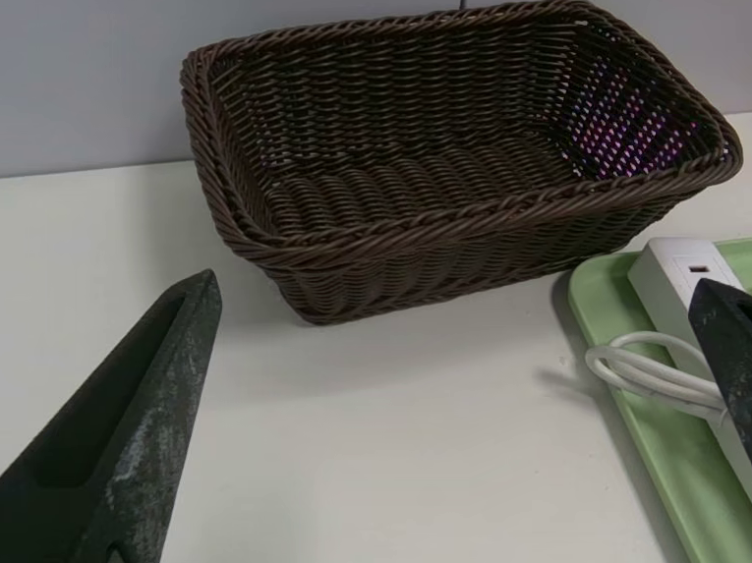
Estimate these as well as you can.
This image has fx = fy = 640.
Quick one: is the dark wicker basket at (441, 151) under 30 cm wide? Yes.
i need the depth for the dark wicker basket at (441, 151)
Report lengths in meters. 0.484
